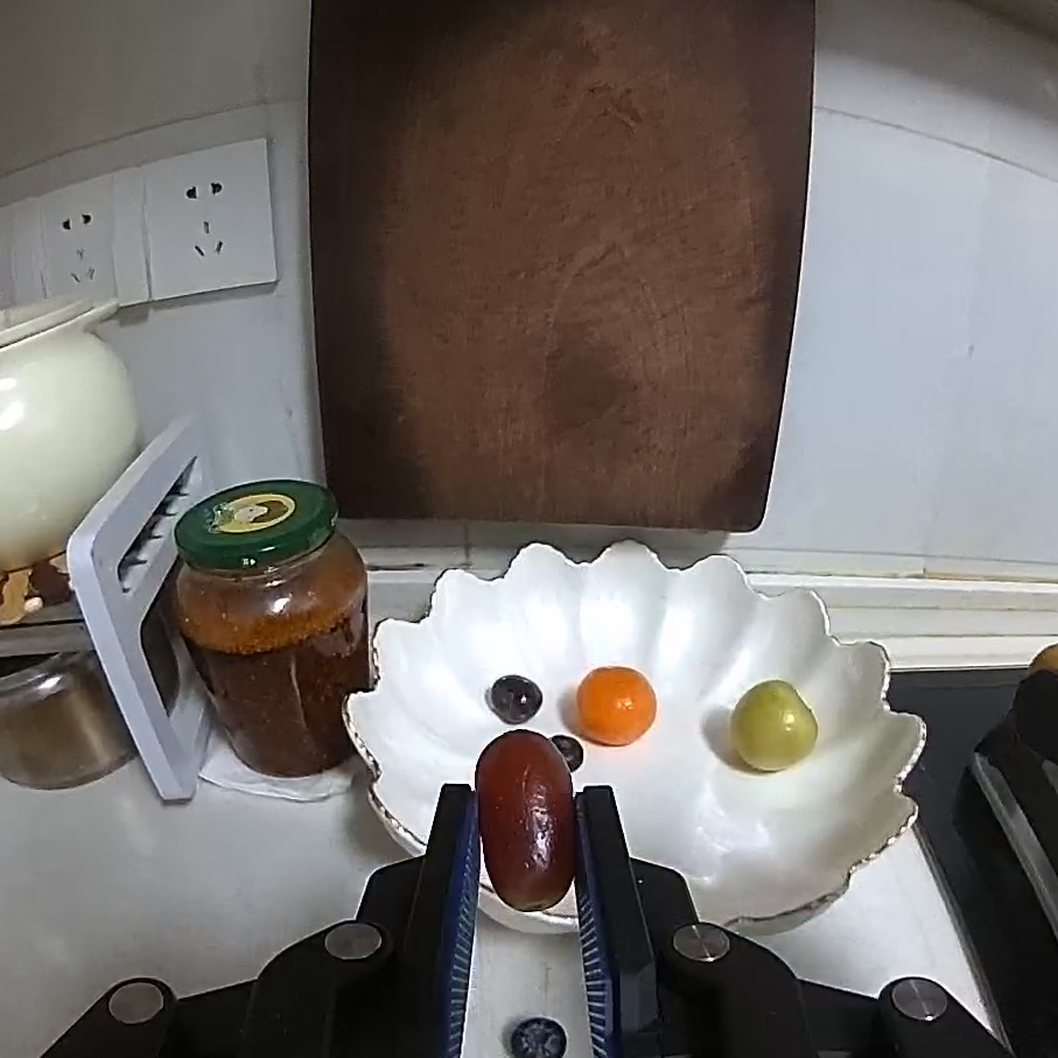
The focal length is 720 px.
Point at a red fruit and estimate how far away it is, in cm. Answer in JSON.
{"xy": [523, 780], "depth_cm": 11.9}
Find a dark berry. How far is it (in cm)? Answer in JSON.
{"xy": [535, 1044], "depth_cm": 24.6}
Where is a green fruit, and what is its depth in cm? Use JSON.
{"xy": [776, 728], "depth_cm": 35.3}
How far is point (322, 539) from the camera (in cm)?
32.5
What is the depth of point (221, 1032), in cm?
6.1
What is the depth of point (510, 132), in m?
0.303
